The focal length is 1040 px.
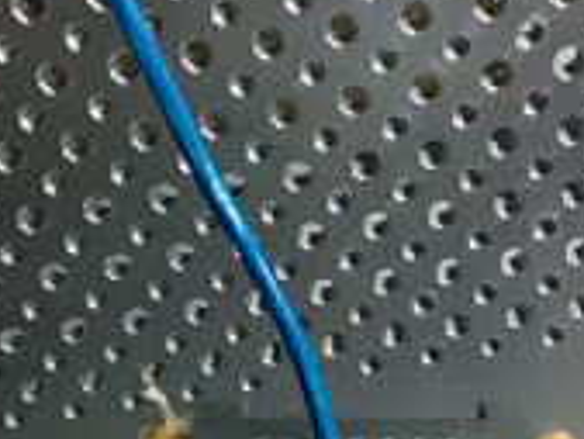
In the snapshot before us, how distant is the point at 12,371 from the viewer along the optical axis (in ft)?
1.116

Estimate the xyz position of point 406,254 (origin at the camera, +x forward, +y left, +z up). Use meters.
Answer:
(0.319, -0.035, -0.011)

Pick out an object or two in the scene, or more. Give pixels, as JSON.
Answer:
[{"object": "blue cable", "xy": [202, 160]}]

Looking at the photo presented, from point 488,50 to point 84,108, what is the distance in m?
0.113

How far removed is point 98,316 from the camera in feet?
1.082

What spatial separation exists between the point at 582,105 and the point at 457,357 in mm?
91

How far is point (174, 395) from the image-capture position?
13.54 inches

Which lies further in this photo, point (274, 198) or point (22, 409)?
point (22, 409)

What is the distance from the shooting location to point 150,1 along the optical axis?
0.284m

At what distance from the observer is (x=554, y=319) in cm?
32.7

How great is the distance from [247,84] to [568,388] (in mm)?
147

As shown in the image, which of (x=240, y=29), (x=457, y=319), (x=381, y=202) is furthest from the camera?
(x=457, y=319)

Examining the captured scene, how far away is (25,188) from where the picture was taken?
0.311 meters

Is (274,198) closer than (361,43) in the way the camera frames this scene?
No

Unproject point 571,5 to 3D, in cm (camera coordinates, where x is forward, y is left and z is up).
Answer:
(28.1, -7.5, 5.7)

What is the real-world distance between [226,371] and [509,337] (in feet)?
0.305

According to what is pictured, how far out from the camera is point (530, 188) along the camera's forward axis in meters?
0.306

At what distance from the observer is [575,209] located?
308 millimetres
